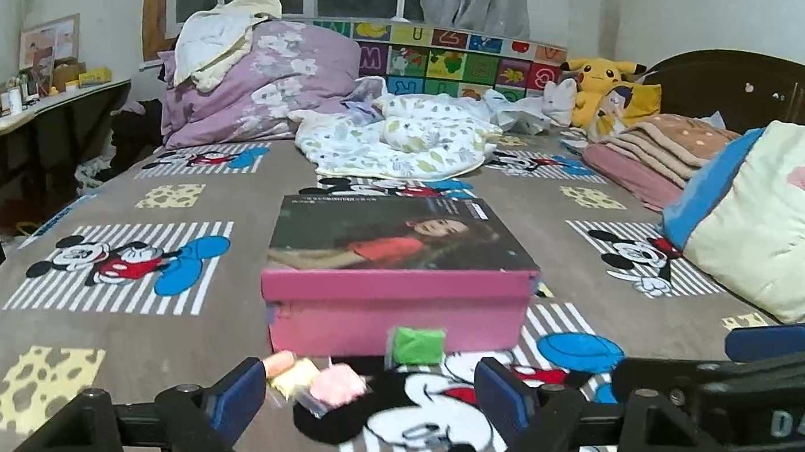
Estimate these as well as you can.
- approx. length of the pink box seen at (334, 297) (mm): 281
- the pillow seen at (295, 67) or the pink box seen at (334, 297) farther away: pillow
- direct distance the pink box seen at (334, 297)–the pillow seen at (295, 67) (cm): 114
